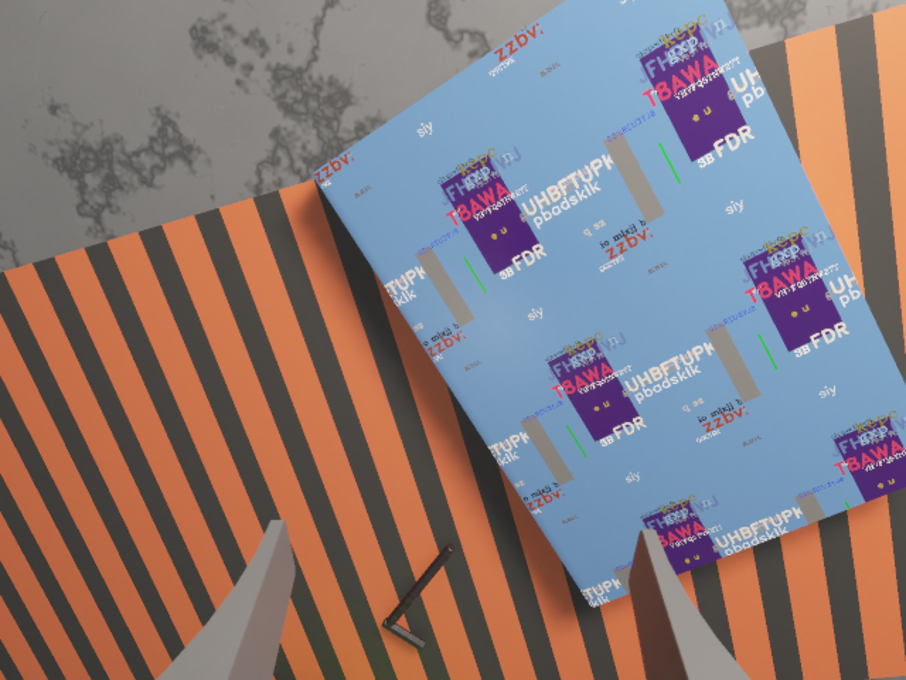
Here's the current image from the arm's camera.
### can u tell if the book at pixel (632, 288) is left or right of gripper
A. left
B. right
B

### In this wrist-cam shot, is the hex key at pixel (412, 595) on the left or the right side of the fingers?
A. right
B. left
B

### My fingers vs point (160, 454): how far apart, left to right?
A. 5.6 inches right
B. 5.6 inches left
B

